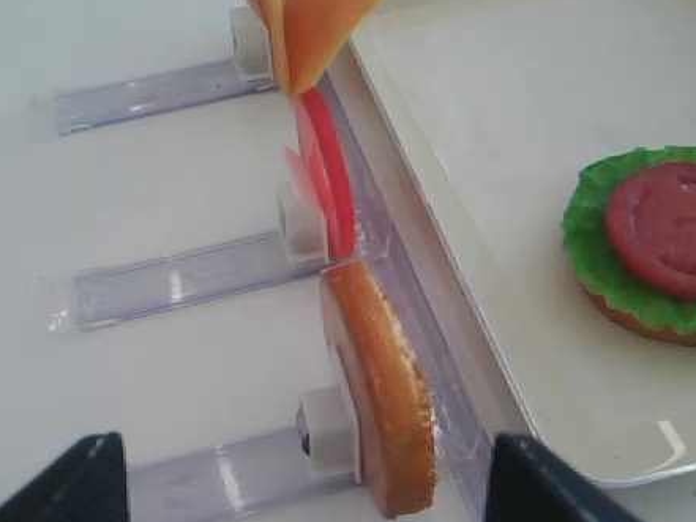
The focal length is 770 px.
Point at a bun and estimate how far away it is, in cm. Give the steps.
Location: (387, 382)
Edges: (352, 264), (417, 511)
Size in pixels = √((417 − 352)² + (511 − 264)²) = 255 px
Real size ≈ 9.0 cm
Depth = focal length × real size / size in pixels = 770 × 9.0 / 255 = 27.2 cm
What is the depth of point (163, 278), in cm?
39.9
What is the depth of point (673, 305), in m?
0.344
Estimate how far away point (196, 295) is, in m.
0.392
